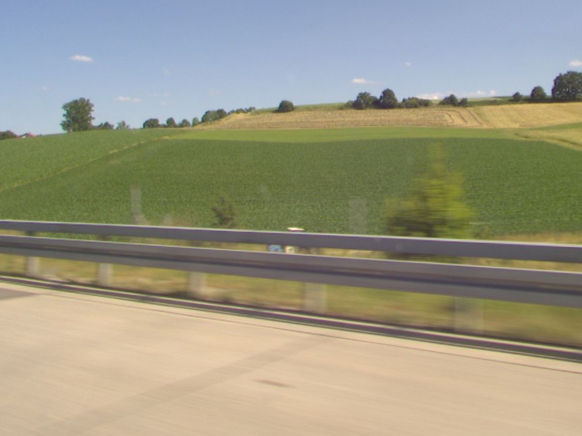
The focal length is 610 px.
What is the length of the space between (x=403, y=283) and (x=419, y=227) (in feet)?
22.0

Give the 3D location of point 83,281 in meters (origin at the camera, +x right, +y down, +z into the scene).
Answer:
(-3.29, 0.96, 10.38)

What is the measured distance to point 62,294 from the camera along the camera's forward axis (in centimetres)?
931

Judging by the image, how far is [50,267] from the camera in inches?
457

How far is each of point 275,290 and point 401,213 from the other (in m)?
5.92

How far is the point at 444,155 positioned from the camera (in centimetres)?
1300

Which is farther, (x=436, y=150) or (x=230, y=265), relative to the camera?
(x=436, y=150)

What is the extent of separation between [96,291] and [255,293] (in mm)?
2535

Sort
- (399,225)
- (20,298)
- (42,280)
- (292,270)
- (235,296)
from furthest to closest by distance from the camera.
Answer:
1. (399,225)
2. (42,280)
3. (20,298)
4. (235,296)
5. (292,270)

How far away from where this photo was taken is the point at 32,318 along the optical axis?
7.63 m

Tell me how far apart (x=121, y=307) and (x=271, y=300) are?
1.89 meters

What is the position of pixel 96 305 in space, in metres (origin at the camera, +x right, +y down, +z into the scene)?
(-2.49, 1.07, 8.39)

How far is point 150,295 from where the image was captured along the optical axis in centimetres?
890

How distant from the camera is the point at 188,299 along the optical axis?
334 inches

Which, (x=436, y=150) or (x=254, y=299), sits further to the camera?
(x=436, y=150)

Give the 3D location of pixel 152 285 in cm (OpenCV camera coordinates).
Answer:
(-204, 95, 958)

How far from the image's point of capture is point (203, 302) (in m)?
8.28

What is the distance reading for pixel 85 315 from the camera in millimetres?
7703

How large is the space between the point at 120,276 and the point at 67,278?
831mm

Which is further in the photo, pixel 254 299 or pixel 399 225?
pixel 399 225

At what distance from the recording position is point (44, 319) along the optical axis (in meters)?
7.56

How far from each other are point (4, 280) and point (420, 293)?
7.72m

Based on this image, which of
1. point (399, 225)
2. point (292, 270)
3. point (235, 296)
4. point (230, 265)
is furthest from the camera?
point (399, 225)
